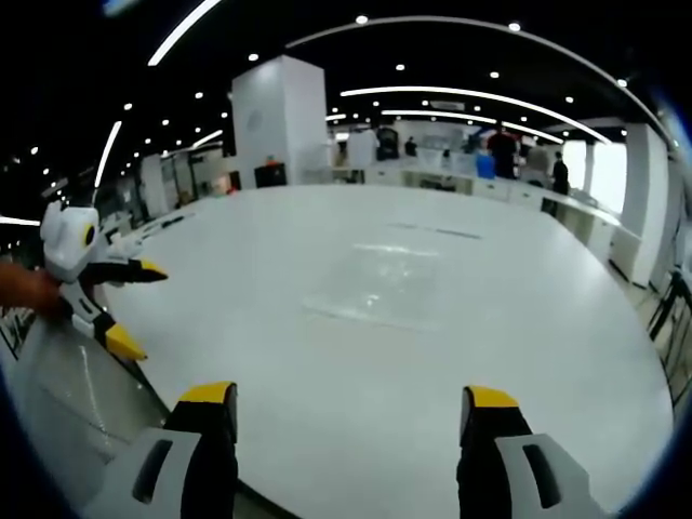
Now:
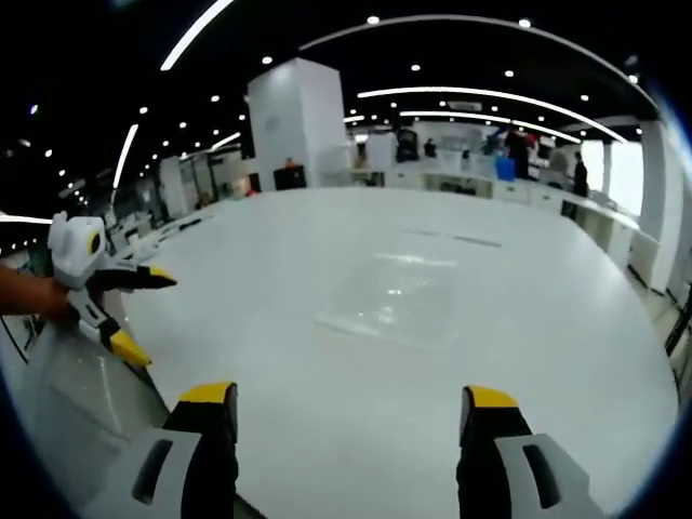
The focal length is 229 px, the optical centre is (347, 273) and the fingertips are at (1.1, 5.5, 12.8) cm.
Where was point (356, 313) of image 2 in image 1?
[341, 300]
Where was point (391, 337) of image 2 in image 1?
[378, 323]
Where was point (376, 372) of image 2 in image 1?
[365, 355]
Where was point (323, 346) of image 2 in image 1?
[312, 333]
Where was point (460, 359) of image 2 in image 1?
[445, 343]
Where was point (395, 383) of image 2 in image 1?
[384, 365]
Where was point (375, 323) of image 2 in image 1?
[361, 310]
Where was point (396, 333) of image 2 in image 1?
[382, 318]
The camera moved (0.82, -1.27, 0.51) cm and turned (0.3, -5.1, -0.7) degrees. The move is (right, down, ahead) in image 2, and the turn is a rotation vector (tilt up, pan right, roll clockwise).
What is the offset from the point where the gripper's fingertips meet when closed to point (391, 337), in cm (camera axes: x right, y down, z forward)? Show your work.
Match in image 1: (378, 323)
Lens distortion: too large to triangulate
Depth by eye ≈ 25.3 cm
Right of the camera ≈ 5.1 cm
Down from the camera ≈ 7.4 cm
From the fingertips = (right, down, depth) - fingertips = (5.1, 7.4, 25.3) - (1.1, 5.5, 12.8) = (4.0, 1.9, 12.5) cm
Between the fingers? no
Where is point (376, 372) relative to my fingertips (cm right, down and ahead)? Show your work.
Match in image 1: (365, 355)
Lens distortion: too large to triangulate
Depth by eye ≈ 21.4 cm
Right of the camera ≈ 3.0 cm
Down from the camera ≈ 9.9 cm
From the fingertips = (right, down, depth) - fingertips = (3.0, 9.9, 21.4) - (1.1, 5.5, 12.8) = (1.9, 4.4, 8.6) cm
Between the fingers? no
